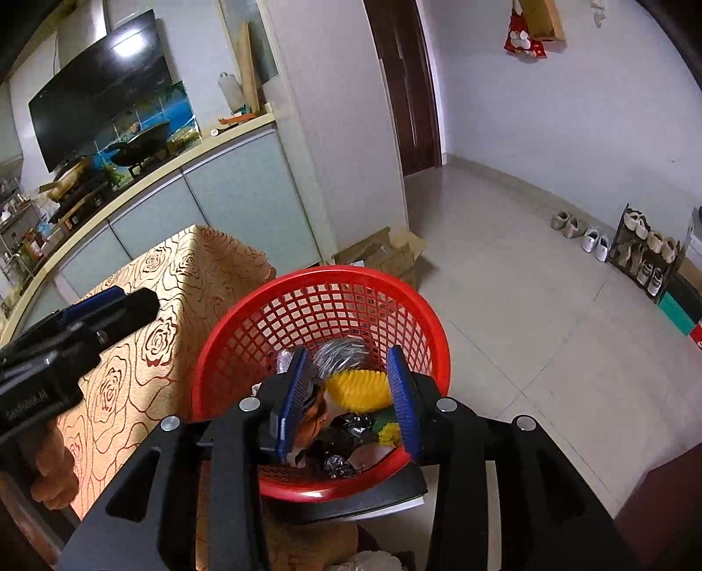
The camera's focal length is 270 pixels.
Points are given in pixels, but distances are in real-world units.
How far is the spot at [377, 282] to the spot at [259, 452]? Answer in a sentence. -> The distance separating the spot at [377, 282] and the spot at [259, 452] is roughly 19.2 cm.
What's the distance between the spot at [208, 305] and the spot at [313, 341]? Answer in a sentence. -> distance from the spot at [208, 305] to the spot at [313, 341] is roughly 16.2 cm
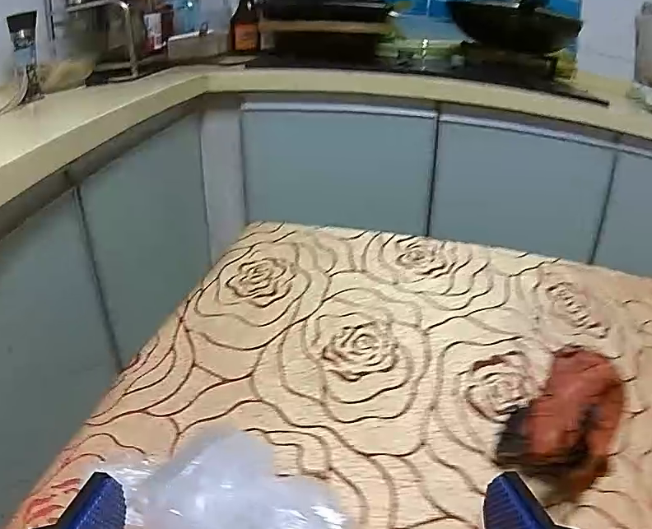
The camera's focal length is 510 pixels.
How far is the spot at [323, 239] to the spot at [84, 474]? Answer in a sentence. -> The distance separating the spot at [323, 239] and the spot at [84, 474] is roughly 31.3 cm.
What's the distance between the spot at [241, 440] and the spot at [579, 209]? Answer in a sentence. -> distance from the spot at [241, 440] to the spot at [579, 209] is roughly 95.0 cm
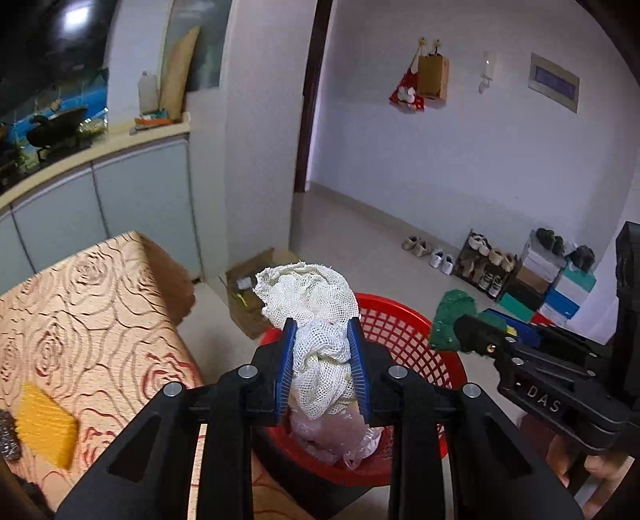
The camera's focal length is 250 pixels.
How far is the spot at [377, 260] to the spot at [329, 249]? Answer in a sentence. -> The distance separating the spot at [377, 260] and the spot at [329, 249] is roughly 31.6 cm.
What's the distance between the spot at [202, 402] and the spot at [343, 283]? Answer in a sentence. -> distance from the spot at [202, 402] to the spot at [343, 283] is roughly 10.4 cm
